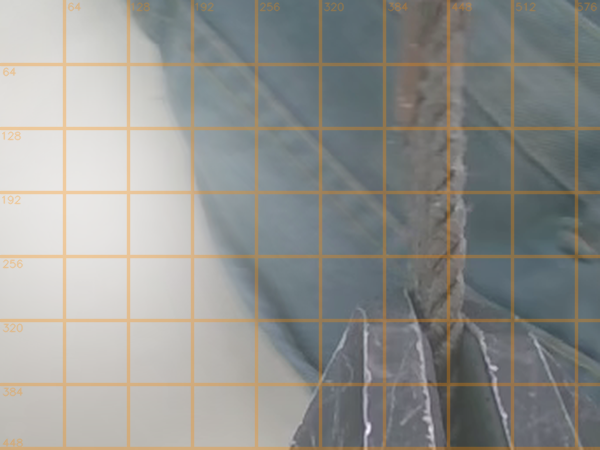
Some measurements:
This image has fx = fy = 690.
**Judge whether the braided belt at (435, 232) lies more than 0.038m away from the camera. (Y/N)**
Y

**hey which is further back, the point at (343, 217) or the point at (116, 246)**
point at (116, 246)

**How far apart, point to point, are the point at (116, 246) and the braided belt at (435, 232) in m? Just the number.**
0.159

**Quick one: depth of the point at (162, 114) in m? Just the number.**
0.230

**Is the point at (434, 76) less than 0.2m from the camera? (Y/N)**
Y

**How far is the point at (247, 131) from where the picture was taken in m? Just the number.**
0.202

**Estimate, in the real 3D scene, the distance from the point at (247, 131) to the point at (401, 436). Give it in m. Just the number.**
0.150

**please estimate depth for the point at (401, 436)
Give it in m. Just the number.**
0.061

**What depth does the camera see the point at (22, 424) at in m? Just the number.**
0.213

